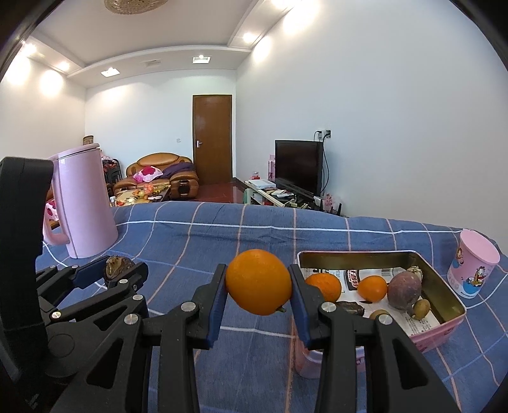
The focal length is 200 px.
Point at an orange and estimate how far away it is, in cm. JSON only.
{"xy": [258, 280], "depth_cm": 9.3}
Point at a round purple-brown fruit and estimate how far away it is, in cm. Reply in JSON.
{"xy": [404, 287], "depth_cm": 16.7}
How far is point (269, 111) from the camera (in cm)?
239.9
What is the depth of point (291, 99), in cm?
187.3
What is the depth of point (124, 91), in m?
2.837
